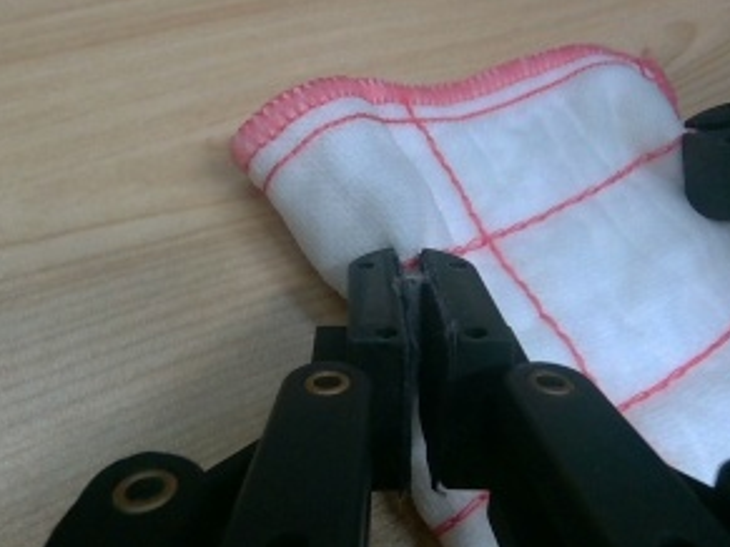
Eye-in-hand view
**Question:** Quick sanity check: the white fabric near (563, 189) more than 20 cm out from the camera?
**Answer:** nope

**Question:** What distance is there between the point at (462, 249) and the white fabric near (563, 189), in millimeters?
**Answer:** The Euclidean distance from the point at (462, 249) to the white fabric near (563, 189) measures 38 mm.

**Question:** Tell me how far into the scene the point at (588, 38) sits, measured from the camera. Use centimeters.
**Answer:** Along the camera's viewing axis, the point at (588, 38) is 18.5 cm out.

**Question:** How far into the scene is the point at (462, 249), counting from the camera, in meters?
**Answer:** The distance between the lens and the point at (462, 249) is 0.108 m.

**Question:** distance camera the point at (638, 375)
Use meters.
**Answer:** The z-distance from the camera to the point at (638, 375) is 0.103 m.

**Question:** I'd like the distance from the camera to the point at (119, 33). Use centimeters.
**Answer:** From where the picture was taken, the point at (119, 33) is about 13.5 cm away.

